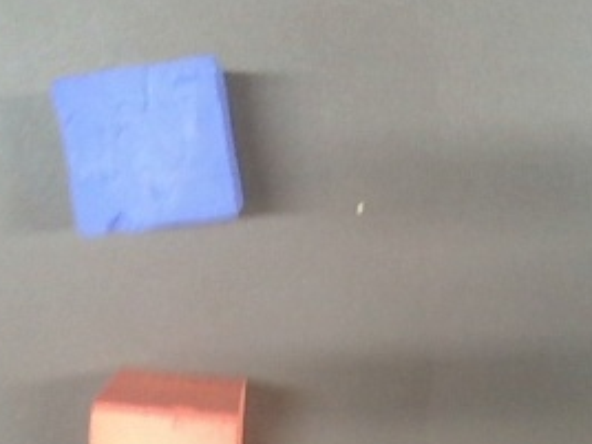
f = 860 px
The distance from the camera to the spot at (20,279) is 0.387 m.
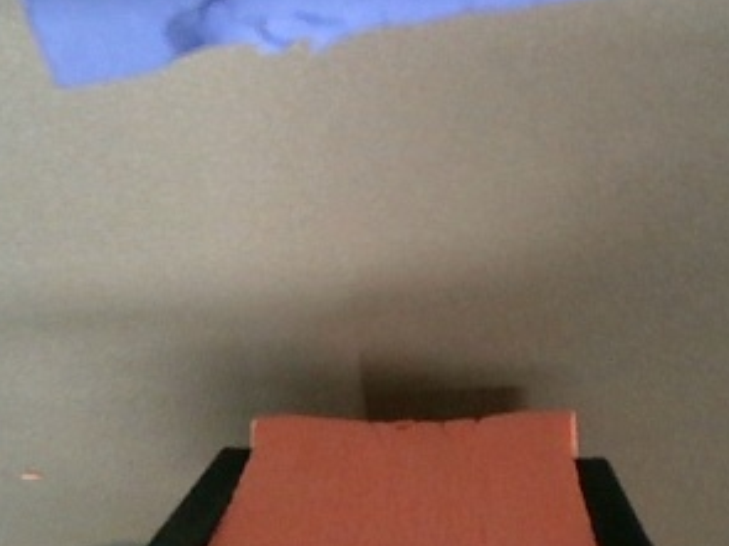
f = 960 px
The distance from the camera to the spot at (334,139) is 0.150 m.
